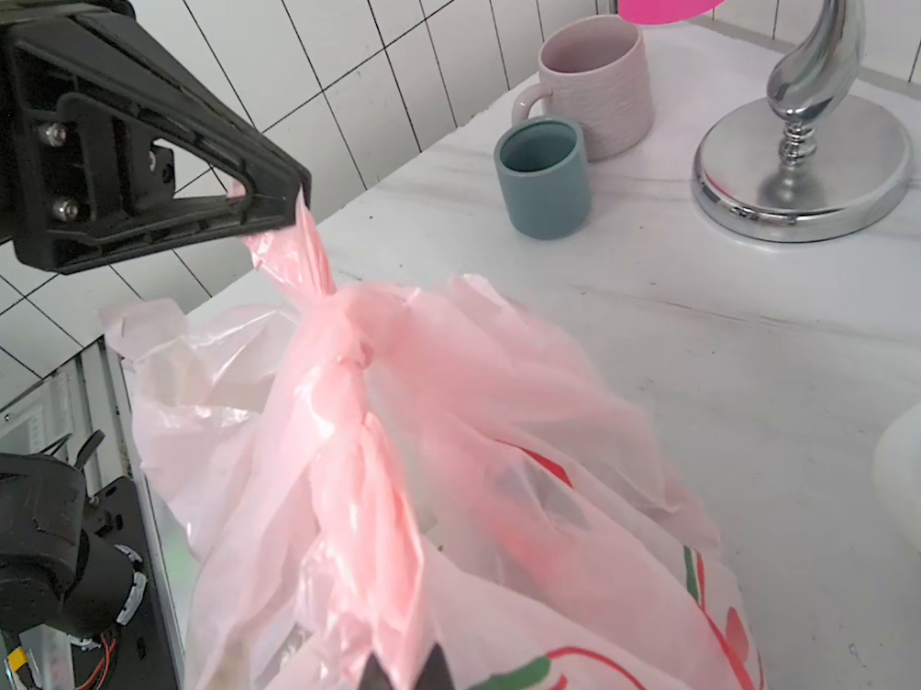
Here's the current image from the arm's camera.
<question>Is the grey-blue cup seen at (539, 154) found to the left or right of the chrome stand seen at (803, 161) in this wrist-cam image?</question>
<answer>left</answer>
<question>Which is it in the photo: is the pale pink mug seen at (594, 89) to the left or to the right of the chrome stand seen at (803, 161)?</question>
<answer>left</answer>
<question>In this gripper camera view, is the grey-blue cup seen at (539, 154) too wide to fit between fingers that open to 130 mm?</question>
<answer>no</answer>
